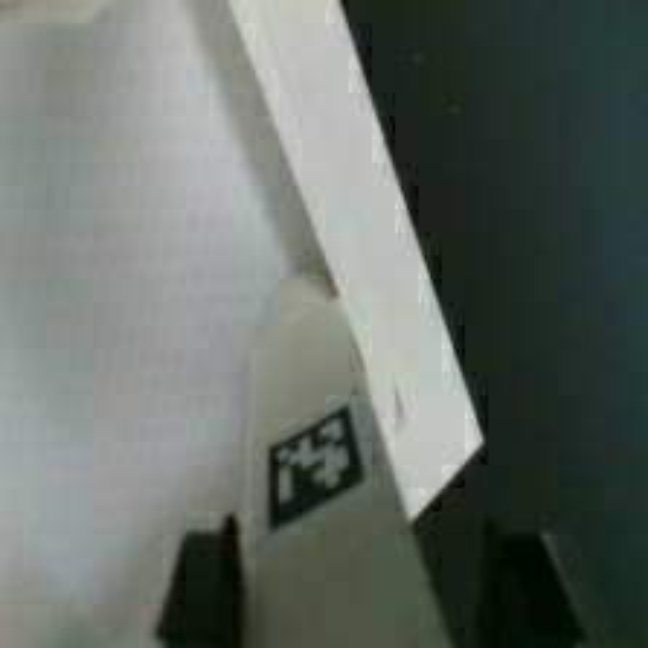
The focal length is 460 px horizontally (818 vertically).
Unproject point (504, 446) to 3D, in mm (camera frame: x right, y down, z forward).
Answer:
(78, 30, 198)

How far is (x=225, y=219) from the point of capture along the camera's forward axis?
0.563 feet

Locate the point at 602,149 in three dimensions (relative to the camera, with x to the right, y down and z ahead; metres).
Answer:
(0.108, -0.038, 0.177)

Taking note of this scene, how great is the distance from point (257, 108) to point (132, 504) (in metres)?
0.104

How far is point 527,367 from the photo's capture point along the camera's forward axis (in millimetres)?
192

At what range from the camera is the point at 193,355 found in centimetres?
18.0

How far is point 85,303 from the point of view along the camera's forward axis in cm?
17.4

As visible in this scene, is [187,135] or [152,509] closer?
[187,135]

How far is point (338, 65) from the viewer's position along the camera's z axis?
0.456ft

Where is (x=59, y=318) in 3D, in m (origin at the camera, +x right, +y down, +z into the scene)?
(-0.099, -0.001, 0.174)

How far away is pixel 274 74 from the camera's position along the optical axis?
13.8 cm

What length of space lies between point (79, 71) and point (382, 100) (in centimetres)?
10.6

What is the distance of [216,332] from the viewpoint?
17.9 cm

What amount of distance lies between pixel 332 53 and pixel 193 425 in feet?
0.327

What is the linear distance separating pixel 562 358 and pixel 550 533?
0.048 meters

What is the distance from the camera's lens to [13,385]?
0.582ft

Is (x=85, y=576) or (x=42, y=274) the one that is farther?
(x=85, y=576)

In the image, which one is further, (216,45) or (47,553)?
(47,553)

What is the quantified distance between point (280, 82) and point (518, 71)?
0.091 m

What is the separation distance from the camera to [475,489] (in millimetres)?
201

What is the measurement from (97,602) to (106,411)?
0.050 m
